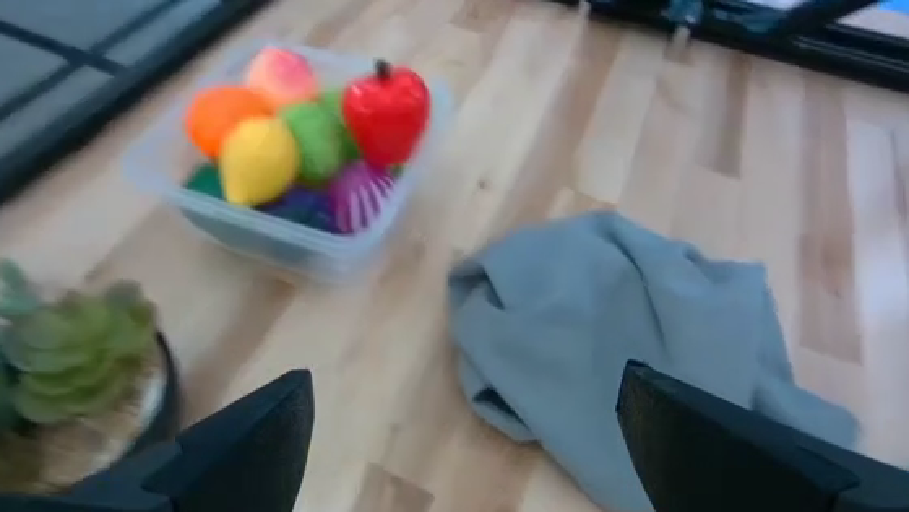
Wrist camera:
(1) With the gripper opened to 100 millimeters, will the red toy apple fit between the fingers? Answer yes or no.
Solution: Yes
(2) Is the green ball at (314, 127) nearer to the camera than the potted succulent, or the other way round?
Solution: potted succulent
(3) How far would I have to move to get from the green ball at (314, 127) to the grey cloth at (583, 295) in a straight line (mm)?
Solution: 194
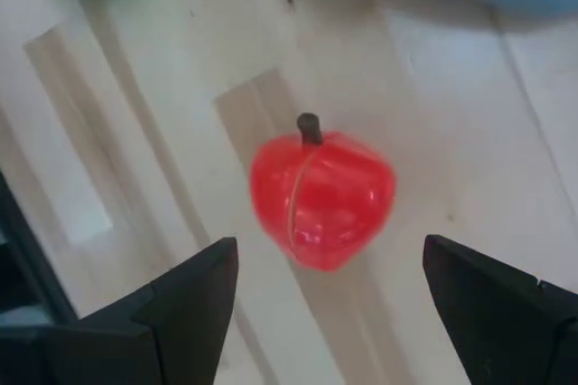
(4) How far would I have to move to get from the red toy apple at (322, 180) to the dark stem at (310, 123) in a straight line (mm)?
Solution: 23
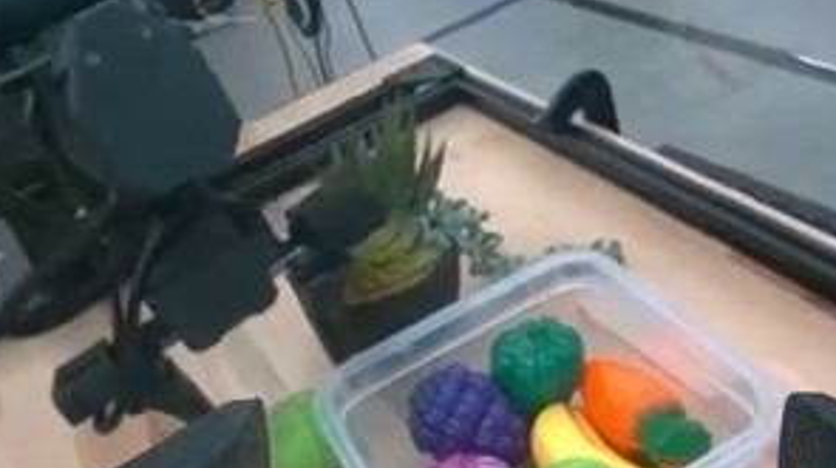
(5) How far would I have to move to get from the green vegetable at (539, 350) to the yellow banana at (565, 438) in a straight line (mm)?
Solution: 48
